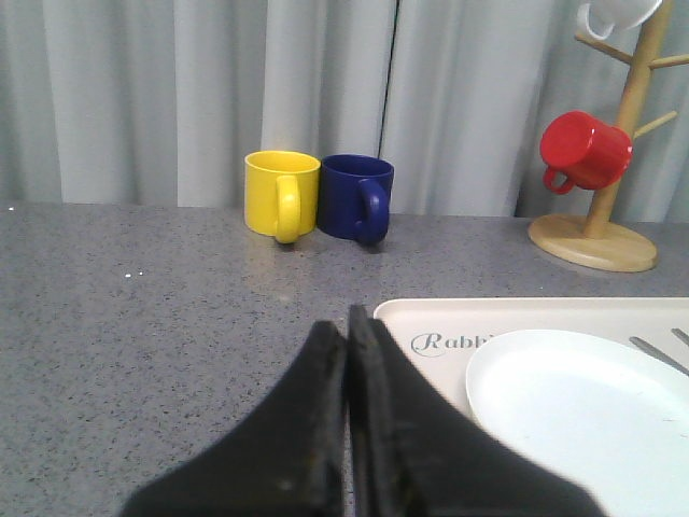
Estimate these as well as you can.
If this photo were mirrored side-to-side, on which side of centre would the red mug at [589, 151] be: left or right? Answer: left
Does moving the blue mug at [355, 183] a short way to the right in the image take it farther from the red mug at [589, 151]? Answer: no
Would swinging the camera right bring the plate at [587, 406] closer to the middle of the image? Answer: yes
